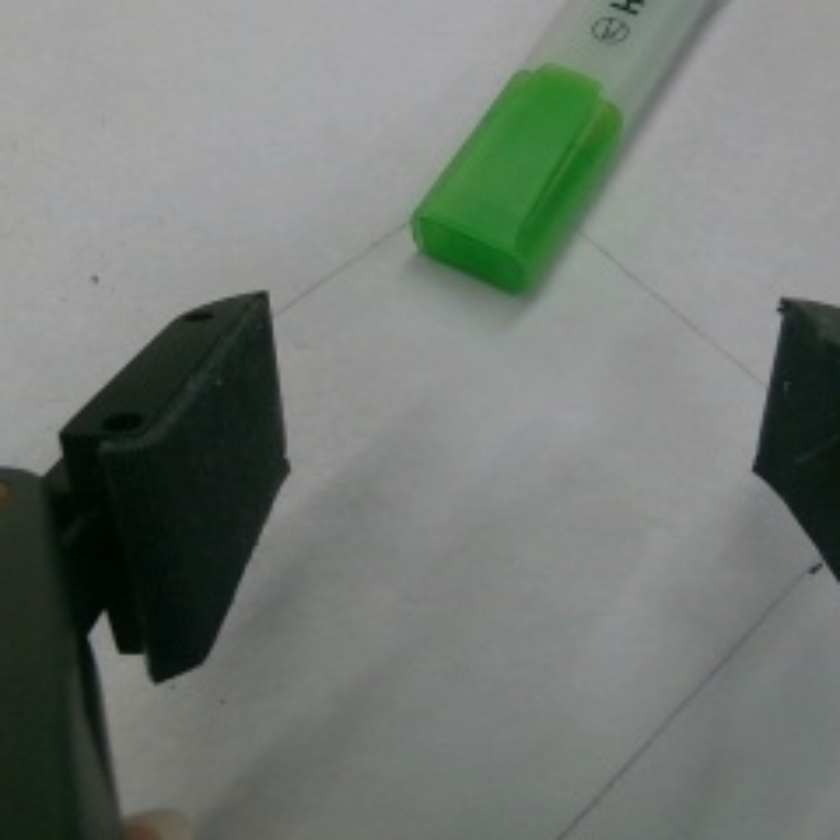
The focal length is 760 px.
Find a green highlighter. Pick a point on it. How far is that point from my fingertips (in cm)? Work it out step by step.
Where the fingertips would meet: pixel (506, 387), depth ≈ 10.8 cm
Green highlighter: pixel (502, 208), depth ≈ 13.3 cm
Ahead = object depth - fingertip depth = 13.3 - 10.8 = 2.5 cm
Right of the fingertips ≈ 0.0 cm
Down from the fingertips ≈ -3.2 cm
Straight-line distance = √(ahead² + right² + down²) = √(2.5² + 0.0² + (-3.2)²) = 4.1 cm
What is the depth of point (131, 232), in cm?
14.6
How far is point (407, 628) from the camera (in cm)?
11.5
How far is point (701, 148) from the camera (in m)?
0.154
